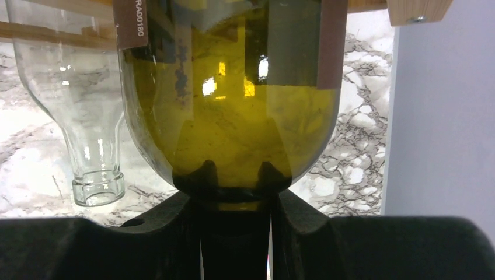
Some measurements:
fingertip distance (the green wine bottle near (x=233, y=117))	8 cm
